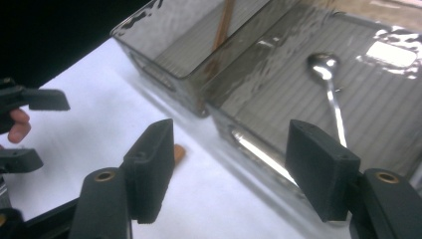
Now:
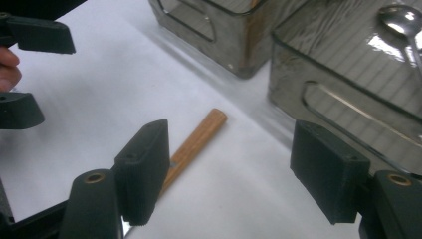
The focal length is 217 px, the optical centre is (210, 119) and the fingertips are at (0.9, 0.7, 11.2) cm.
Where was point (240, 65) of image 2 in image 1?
[197, 107]
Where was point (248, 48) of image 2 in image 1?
[197, 97]
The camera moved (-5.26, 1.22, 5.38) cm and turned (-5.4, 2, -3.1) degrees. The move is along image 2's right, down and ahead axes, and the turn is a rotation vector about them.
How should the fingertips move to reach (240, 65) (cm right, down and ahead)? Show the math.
Match in image 1: (197, 107)
Lens distortion: small
Without the rotation = (197, 107) rotated by (5.4, -2, 3.1) degrees = (190, 85)
Parallax in x = 190 - 240 = -50 px
Pixels from centre = 190 - 210 = -20 px
Depth = (focal length * move right - pixels from centre * move ahead) / parallax = (217 * (-5.26) - (-20) * 5.38) / (-50) = (-1141.42 - (-107.6)) / (-50) = -1033.82 / (-50) = 20.7 cm
Right of the camera = (x - centre x) * depth / focal length = (240 - 210) * 20.7 / 217 = 2.9 cm
Down from the camera = (y - centre y) * depth / focal length = (65 - 119) * 20.7 / 217 = -5.2 cm
From the fingertips = (right, down, depth) - fingertips = (2.9, -5.2, 20.7) - (0.9, 0.7, 11.2) = (2.0, -5.9, 9.5) cm
Would the fingertips close on that exact spot? no
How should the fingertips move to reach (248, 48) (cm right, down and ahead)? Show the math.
Match in image 1: (197, 97)
Lens distortion: small
Without the rotation = (197, 97) rotated by (5.4, -2, 3.1) degrees = (191, 75)
Parallax in x = 191 - 248 = -57 px
Pixels from centre = 191 - 210 = -19 px
Depth = (focal length * move right - pixels from centre * move ahead) / parallax = (217 * (-5.26) - (-19) * 5.38) / (-57) = (-1141.42 - (-102.22)) / (-57) = -1039.2 / (-57) = 18.2 cm
Right of the camera = (x - centre x) * depth / focal length = (248 - 210) * 18.2 / 217 = 3.2 cm
Down from the camera = (y - centre y) * depth / focal length = (48 - 119) * 18.2 / 217 = -6.0 cm
From the fingertips = (right, down, depth) - fingertips = (3.2, -6.0, 18.2) - (0.9, 0.7, 11.2) = (2.3, -6.7, 7.0) cm
Would the fingertips close on that exact spot? no
